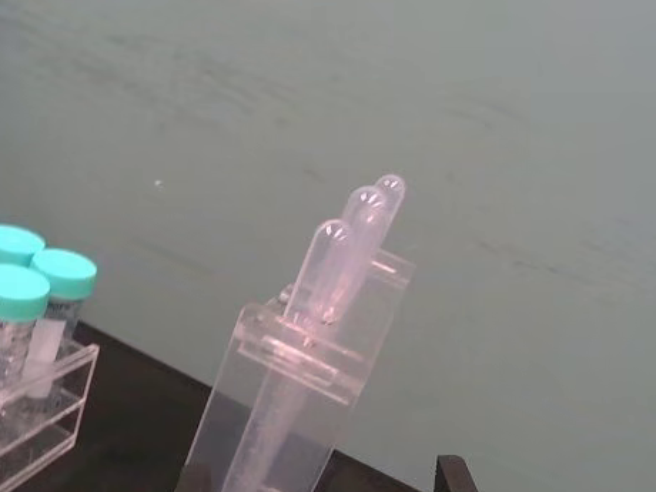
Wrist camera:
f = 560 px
I need to know: is pixel column 544, row 64 nearer the camera than the rack seen at column 274, row 427 is? Answer yes or no.
No
What's the camera depth reading for pixel column 36, row 474 (inches)?
12.1 in
Which of these is closer to the viewer: pixel column 511, row 428 or pixel column 66, row 444?
Pixel column 66, row 444
Assess if pixel column 531, row 200 is at a larger distance from the camera than pixel column 144, row 156. Answer yes or no.
No
Tell me the distance from the camera to pixel column 641, row 127. Report lengths in inches.
23.1 in
